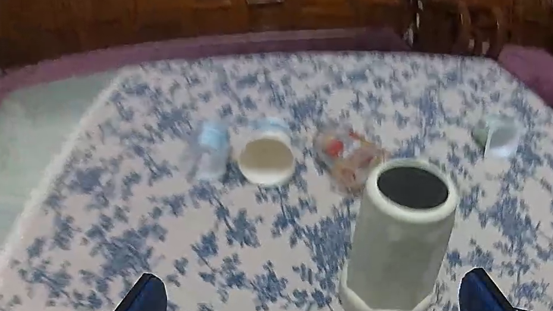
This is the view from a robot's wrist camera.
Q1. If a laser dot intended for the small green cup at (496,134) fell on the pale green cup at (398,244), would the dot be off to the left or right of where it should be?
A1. left

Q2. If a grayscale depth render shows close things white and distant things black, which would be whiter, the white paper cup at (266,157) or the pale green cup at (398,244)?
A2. the pale green cup

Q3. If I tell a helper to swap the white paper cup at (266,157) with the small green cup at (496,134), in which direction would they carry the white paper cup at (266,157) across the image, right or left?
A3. right

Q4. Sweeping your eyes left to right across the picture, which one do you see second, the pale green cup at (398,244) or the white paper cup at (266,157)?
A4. the pale green cup

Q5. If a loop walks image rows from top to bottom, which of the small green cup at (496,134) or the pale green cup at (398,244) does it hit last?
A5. the pale green cup

